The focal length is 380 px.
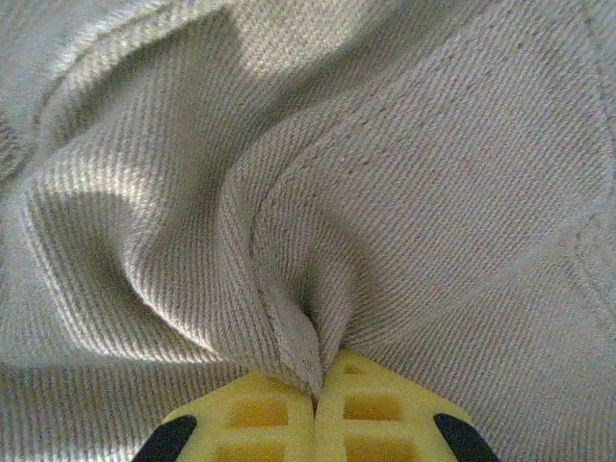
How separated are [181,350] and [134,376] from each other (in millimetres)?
15

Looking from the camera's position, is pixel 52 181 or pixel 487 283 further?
pixel 487 283

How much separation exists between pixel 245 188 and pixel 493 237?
59 millimetres

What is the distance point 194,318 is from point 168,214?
22 mm

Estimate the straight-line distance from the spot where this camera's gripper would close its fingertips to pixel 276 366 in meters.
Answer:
0.024

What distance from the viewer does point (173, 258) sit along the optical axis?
78 millimetres

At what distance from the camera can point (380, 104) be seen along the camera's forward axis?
3.06 inches

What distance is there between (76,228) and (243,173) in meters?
0.035

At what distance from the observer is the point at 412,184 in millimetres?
84

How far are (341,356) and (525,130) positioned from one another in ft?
0.220

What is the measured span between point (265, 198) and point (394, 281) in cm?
3.6

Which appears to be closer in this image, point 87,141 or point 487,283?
point 87,141

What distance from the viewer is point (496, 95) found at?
82 millimetres

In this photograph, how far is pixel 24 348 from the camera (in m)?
0.079

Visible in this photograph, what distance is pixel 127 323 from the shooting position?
0.077 m

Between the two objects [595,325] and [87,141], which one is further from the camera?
[595,325]

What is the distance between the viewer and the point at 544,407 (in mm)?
100

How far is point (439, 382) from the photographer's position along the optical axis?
99mm

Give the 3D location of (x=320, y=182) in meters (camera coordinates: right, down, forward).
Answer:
(0.003, -0.011, 0.082)

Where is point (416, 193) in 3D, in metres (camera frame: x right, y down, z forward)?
(0.024, -0.008, 0.085)

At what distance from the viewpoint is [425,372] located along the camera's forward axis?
99mm

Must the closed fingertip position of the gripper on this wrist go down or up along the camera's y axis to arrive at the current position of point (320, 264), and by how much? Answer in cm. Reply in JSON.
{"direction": "up", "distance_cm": 2.8}

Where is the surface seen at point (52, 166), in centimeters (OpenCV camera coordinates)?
(-4.8, -1.2, 7.0)

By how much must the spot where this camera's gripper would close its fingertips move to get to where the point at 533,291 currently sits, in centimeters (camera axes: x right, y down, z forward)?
(5.8, -2.0, 0.6)

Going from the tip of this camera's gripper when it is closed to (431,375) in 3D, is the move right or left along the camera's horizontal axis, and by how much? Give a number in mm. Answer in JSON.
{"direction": "right", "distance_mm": 31}
